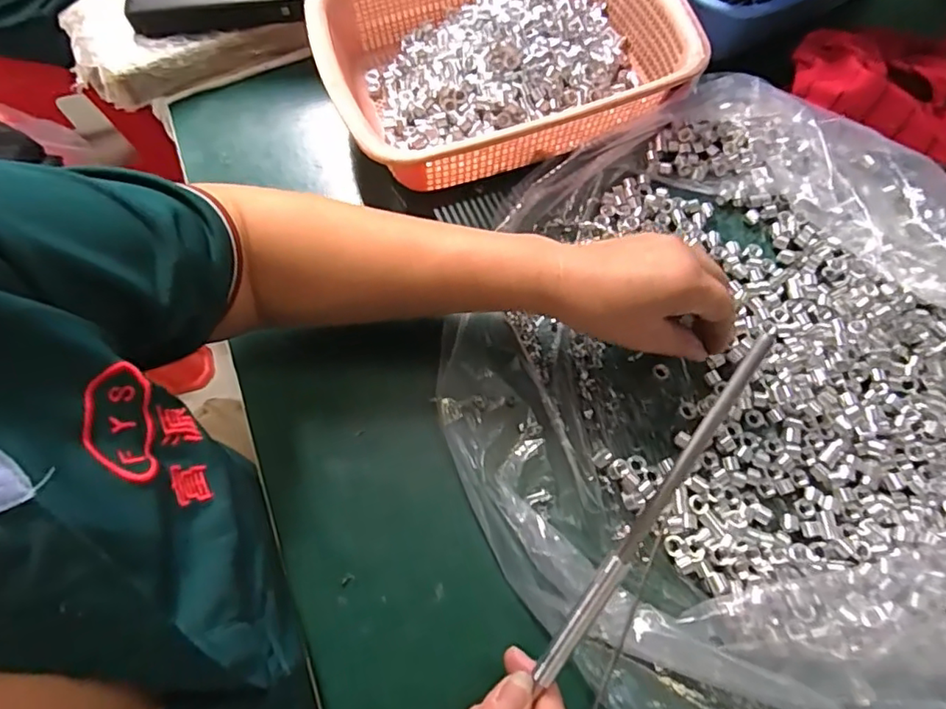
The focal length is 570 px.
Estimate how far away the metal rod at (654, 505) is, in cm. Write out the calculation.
Edge pixels: (769, 332), (535, 693)
Actual span ≈ 20.9 cm
Span in the image = sqrt((769 - 535)^2 + (693 - 332)^2) = 430 px
Distance = focal length * actual span / span in the image = 570 * 20.9 / 430 = 27.7 cm
